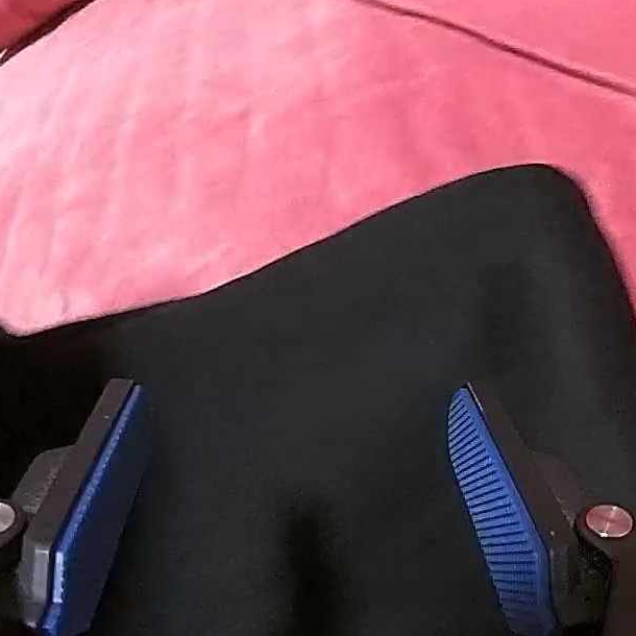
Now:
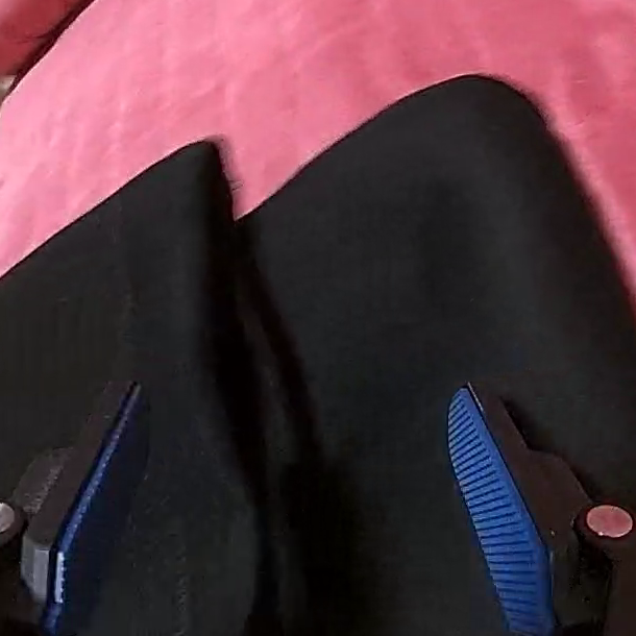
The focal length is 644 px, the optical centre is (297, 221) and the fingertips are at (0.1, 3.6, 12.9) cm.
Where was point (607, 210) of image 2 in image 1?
out of view
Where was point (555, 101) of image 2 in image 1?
[600, 201]
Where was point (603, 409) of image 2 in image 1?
[618, 473]
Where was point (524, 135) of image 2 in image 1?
[586, 228]
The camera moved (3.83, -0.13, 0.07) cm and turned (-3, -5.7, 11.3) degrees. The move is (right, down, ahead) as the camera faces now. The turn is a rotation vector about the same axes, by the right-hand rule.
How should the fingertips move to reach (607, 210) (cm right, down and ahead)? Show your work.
Same point in image 1: out of view, so can't triangulate
Depth ≈ 17.4 cm
Right of the camera ≈ 9.1 cm
Down from the camera ≈ -0.3 cm
Offset = (right, down, depth) - fingertips = (9.1, -0.3, 17.4) - (0.1, 3.6, 12.9) = (9.0, -3.9, 4.5) cm
Would the fingertips close on that exact spot? no
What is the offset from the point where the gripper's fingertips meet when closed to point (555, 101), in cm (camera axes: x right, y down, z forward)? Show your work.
Same point in image 1: (600, 201)
Lens distortion: too large to triangulate
Depth ≈ 20.1 cm
Right of the camera ≈ 8.6 cm
Down from the camera ≈ -4.0 cm
Offset = (right, down, depth) - fingertips = (8.6, -4.0, 20.1) - (0.1, 3.6, 12.9) = (8.5, -7.6, 7.2) cm
Would the fingertips close on that exact spot? no
